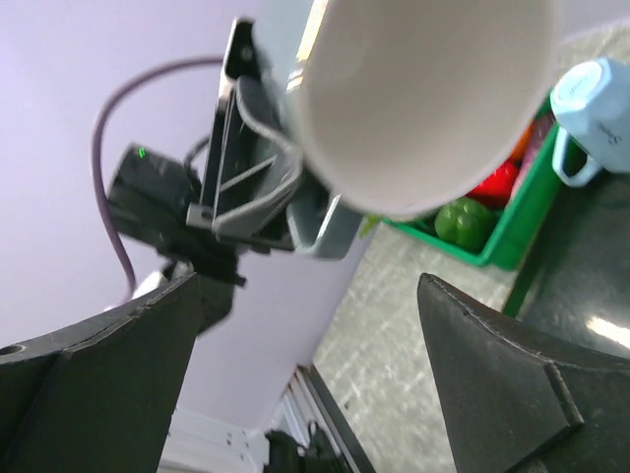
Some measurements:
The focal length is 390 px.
(1) If the mug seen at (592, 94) were slid right in the camera's view with the gripper held still, would the two get closer?
Solution: No
(2) If the gripper pushed the mug sideways away from itself, which way would the mug slide, left or right, from the camera's view?
Solution: Right
